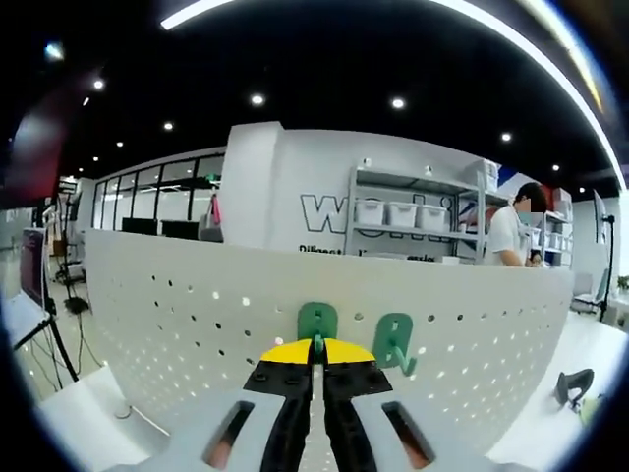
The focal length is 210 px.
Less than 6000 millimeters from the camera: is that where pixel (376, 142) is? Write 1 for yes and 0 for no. 1
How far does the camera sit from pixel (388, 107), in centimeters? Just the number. 222.9
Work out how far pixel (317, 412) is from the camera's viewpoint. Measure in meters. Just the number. 0.132
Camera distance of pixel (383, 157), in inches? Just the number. 98.1
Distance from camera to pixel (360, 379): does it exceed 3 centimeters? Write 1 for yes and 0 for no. 1
